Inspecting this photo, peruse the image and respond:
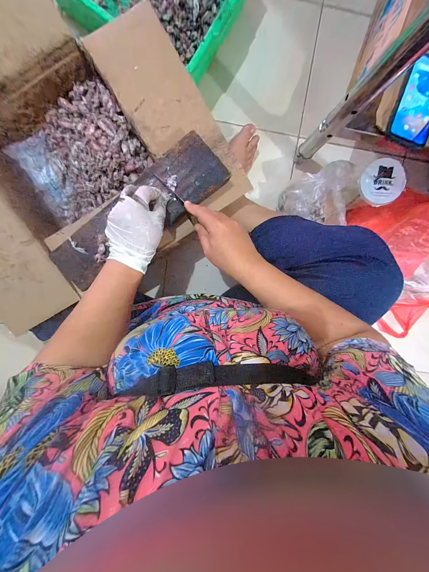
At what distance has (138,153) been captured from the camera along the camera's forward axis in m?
0.441

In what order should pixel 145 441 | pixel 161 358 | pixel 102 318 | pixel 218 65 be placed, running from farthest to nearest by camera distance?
pixel 218 65 > pixel 102 318 > pixel 161 358 > pixel 145 441

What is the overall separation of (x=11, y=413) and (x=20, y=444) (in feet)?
0.219

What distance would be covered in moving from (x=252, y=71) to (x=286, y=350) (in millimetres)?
659

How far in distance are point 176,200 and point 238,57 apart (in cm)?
43.9

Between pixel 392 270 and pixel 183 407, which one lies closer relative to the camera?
pixel 183 407

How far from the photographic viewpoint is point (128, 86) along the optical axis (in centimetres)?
37.2

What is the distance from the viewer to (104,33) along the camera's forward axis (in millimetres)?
354

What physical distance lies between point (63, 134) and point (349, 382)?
0.661 metres

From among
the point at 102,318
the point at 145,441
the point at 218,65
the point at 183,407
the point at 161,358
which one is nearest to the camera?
the point at 145,441

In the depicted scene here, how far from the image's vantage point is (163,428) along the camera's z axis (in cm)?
17.5

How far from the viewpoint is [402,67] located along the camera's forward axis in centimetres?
27.6

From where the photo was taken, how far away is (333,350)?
0.922 feet

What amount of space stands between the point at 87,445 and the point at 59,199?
22.12 inches

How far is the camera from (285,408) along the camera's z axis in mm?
198

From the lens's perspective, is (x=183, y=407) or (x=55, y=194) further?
(x=55, y=194)

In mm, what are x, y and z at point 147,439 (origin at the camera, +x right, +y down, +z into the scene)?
(-51, 118, 163)

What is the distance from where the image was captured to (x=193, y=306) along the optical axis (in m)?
0.346

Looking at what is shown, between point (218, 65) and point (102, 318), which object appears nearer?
point (102, 318)

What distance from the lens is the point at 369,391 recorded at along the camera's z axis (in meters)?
0.209

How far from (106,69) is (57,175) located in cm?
26.4

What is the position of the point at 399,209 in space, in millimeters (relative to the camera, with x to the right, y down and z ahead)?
(414, -171, 476)

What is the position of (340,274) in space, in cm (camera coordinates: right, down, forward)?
(23.9, -2.1, 40.2)
